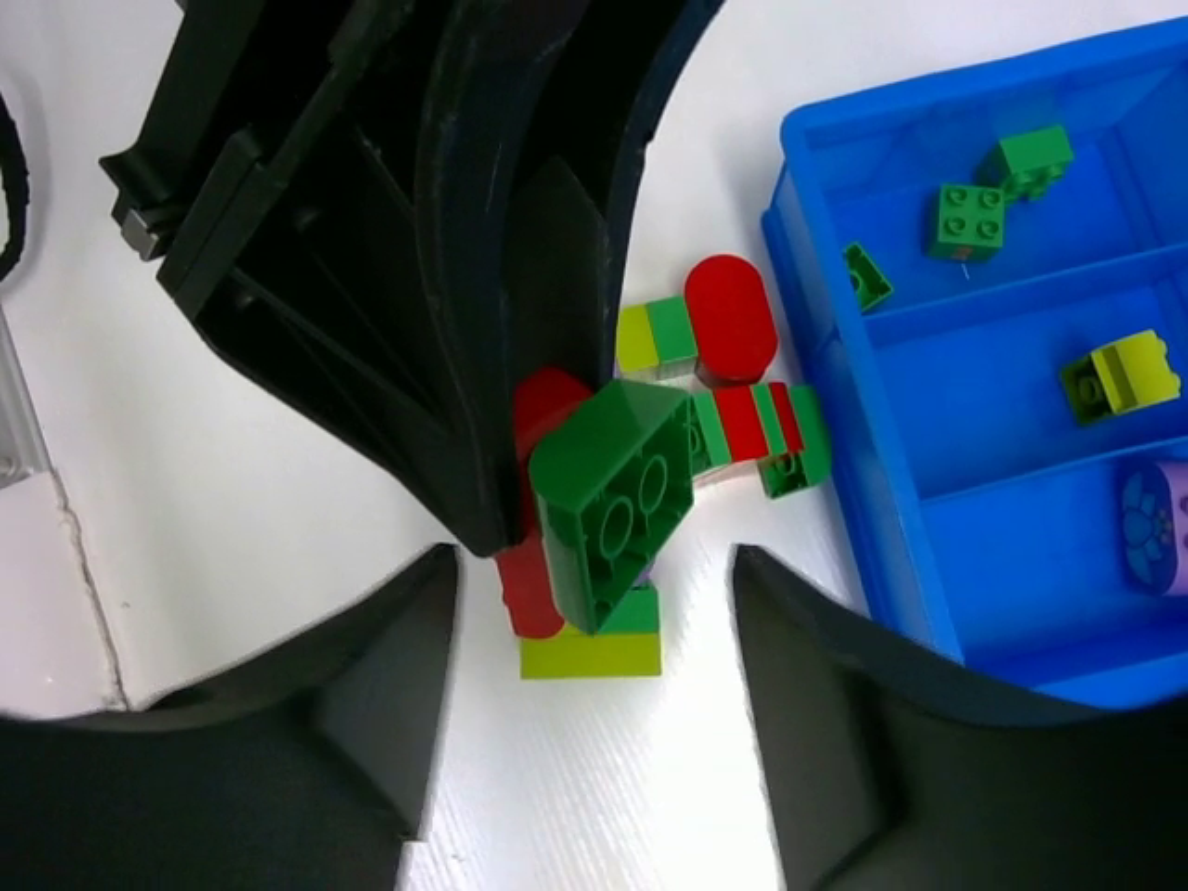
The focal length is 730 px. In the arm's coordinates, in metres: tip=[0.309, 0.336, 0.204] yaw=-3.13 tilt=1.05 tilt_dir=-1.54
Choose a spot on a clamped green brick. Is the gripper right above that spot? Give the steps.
Clamped green brick: pixel (613, 474)
Going straight down, the gripper lands at: (593, 560)
Error right in the image ≈ 0.005 m
Error up in the image ≈ 0.015 m
Image right, in the arm's axes = (cos(yaw), sin(yaw)) = (cos(-3.13), sin(-3.13)) = (-1.000, -0.012)
Image up, in the arm's axes = (-sin(yaw), cos(yaw)) = (0.012, -1.000)
Move = error right × image right + error up × image up = 0.005 × (-1.000, -0.012) + 0.015 × (0.012, -1.000) = (-0.005, -0.015) m
New position = tip + move = (0.309, 0.336) + (-0.005, -0.015) = (0.304, 0.321) m
Distance to move = √((-0.005)² + (-0.015)²) = 0.016 m
Lined up (within 0.02 m)? 0.016 < 0.02, so yes
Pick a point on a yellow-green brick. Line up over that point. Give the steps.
Yellow-green brick: pixel (637, 357)
Going straight down, the gripper lands at: (593, 560)
Error right in the image ≈ 0.012 m
Error up in the image ≈ 0.105 m
Image right, in the arm's axes = (cos(yaw), sin(yaw)) = (cos(-3.13), sin(-3.13)) = (-1.000, -0.012)
Image up, in the arm's axes = (-sin(yaw), cos(yaw)) = (0.012, -1.000)
Move = error right × image right + error up × image up = 0.012 × (-1.000, -0.012) + 0.105 × (0.012, -1.000) = (-0.011, -0.105) m
New position = tip + move = (0.309, 0.336) + (-0.011, -0.105) = (0.298, 0.231) m
Distance to move = √((-0.011)² + (-0.105)²) = 0.106 m
Lined up before the move (within 0.02 m)? 0.106 ≥ 0.02, so no
